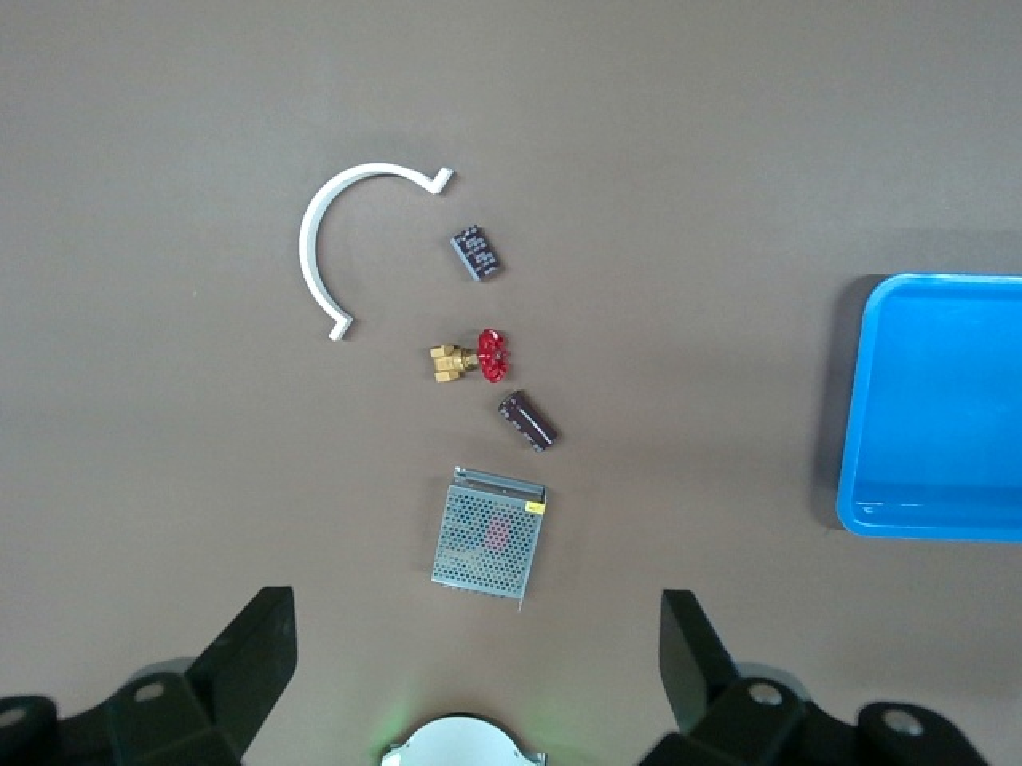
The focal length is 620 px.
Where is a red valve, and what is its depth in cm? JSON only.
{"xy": [491, 351], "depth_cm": 58.8}
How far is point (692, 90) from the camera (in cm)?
57.3
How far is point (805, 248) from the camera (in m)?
0.598
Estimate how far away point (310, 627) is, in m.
0.705
